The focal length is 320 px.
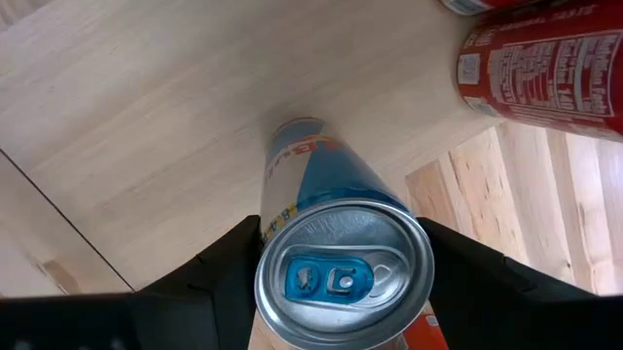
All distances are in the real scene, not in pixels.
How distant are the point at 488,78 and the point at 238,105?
5.82 inches

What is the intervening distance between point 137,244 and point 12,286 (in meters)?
0.142

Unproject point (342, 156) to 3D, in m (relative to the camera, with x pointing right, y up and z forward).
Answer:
(0.010, 0.008, 0.125)

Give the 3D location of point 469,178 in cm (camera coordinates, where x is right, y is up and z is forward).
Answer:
(13.9, -0.3, 28.6)

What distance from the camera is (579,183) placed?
11.91 inches

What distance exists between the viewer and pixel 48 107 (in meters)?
0.188

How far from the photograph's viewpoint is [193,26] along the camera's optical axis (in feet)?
0.606

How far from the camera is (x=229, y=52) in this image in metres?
0.192

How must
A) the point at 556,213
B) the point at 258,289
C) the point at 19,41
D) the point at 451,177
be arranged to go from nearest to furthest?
the point at 258,289 → the point at 19,41 → the point at 451,177 → the point at 556,213

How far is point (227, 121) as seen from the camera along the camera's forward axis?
0.670ft

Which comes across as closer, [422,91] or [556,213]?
[422,91]

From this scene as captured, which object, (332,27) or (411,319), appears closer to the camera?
(411,319)

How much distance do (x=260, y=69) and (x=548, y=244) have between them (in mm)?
330

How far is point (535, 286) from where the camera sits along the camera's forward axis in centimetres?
6.2

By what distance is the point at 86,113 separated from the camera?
0.192m

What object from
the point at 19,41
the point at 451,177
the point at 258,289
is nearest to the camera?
the point at 258,289

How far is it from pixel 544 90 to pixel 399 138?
0.311 feet

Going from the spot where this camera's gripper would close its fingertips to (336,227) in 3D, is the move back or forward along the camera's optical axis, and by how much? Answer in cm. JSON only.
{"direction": "back", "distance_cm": 2.4}

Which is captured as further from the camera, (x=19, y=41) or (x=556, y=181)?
(x=556, y=181)

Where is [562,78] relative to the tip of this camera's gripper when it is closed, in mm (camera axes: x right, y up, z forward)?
(88, 58, 17)

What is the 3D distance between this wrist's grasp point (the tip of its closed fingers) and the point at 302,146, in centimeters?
4.6

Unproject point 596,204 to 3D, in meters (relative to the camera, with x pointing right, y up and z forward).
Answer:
(0.279, -0.029, 0.313)

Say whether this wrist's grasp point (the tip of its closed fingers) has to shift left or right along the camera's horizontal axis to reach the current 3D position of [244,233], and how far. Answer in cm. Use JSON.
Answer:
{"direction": "left", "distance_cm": 3.0}

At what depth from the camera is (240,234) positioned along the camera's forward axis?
86 millimetres

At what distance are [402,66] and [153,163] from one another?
0.176 meters

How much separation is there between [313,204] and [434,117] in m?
0.167

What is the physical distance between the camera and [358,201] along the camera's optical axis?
0.270ft
